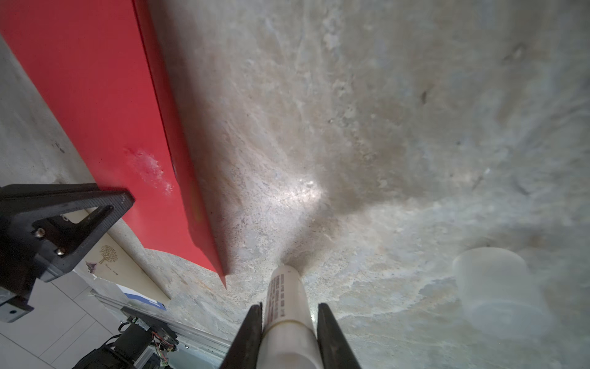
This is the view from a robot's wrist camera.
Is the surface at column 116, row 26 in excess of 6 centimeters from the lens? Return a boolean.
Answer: True
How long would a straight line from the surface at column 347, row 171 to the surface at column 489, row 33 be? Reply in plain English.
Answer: The 3D distance between the surface at column 347, row 171 and the surface at column 489, row 33 comes to 6.0 centimeters.
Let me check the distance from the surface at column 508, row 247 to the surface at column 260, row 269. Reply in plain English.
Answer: The 3D distance between the surface at column 508, row 247 and the surface at column 260, row 269 comes to 15.5 centimeters.
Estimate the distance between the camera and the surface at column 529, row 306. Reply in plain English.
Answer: Seen from the camera, the surface at column 529, row 306 lies at a depth of 7.6 centimeters.
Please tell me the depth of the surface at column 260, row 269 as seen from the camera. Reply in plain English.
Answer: From the viewpoint of this photo, the surface at column 260, row 269 is 18.1 centimeters away.
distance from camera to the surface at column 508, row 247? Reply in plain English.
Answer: Measured from the camera, the surface at column 508, row 247 is 9.0 centimeters away.
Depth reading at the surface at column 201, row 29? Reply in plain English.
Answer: As far as I can tell, the surface at column 201, row 29 is 9.2 centimeters from the camera.
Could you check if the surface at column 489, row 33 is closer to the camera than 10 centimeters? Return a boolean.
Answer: True
